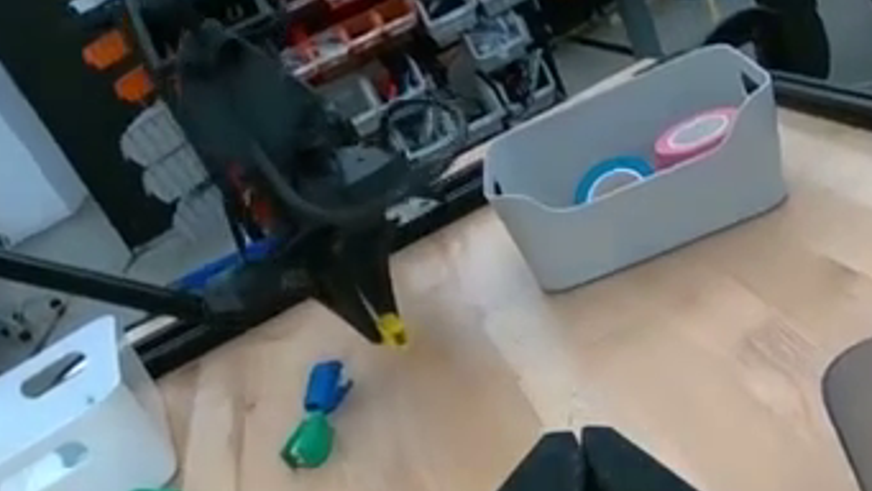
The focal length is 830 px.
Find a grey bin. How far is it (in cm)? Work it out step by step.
Location: (589, 239)
Edges: (502, 222), (775, 113)
Size in pixels = sqrt((775 - 502)^2 + (222 - 113)^2) = 294 px
Actual size ≈ 18.2 cm
Distance = focal length * actual size / size in pixels = 830 * 18.2 / 294 = 51.4 cm
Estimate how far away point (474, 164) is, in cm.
81.1
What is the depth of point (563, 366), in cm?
48.9
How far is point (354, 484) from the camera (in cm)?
48.0
